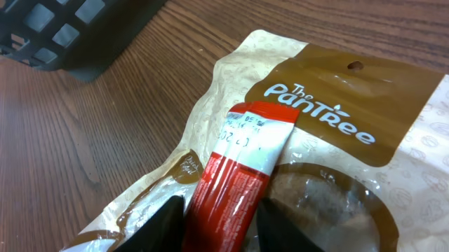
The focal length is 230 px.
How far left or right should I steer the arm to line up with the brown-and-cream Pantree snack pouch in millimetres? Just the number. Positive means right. 48
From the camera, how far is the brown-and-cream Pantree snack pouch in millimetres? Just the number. 79
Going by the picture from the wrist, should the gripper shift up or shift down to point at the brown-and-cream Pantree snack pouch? up
